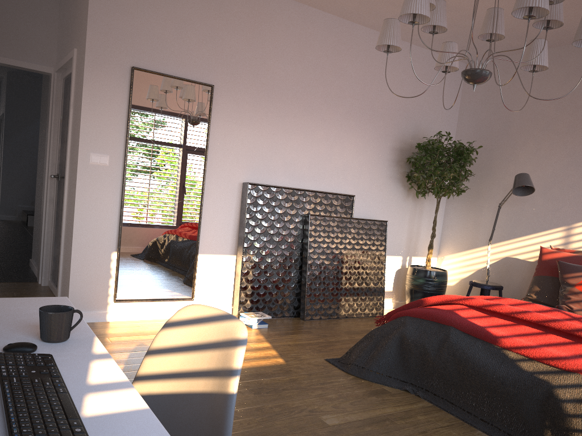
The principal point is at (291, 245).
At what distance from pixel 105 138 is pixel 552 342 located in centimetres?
336

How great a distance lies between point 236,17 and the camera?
4.27 meters

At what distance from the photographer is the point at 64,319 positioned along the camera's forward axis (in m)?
1.25

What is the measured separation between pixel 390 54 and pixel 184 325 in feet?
15.3

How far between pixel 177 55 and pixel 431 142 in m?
2.73

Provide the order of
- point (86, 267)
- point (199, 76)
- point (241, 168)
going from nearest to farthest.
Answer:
1. point (86, 267)
2. point (199, 76)
3. point (241, 168)

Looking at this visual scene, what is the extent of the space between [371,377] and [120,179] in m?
2.42

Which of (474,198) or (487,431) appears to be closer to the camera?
(487,431)

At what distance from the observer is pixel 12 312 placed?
1.47 m

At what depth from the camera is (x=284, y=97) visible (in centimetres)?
463

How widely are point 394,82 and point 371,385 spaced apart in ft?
11.1

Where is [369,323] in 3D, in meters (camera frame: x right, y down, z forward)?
(0.78, 0.77, 4.99)

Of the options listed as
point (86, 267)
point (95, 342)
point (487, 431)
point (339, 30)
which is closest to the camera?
point (95, 342)

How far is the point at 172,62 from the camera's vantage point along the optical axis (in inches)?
159

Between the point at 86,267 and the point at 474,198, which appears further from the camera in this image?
the point at 474,198

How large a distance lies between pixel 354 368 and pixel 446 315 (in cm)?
72

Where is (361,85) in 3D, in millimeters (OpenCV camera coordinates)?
(710, -1623, 5092)

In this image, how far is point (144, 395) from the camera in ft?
4.47

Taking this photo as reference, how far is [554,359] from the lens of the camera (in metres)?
2.64

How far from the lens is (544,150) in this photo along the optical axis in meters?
5.04

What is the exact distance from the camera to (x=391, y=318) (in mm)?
3674

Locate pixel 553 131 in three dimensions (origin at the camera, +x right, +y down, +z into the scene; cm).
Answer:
(259, -113, 497)

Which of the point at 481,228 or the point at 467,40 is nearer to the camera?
the point at 467,40
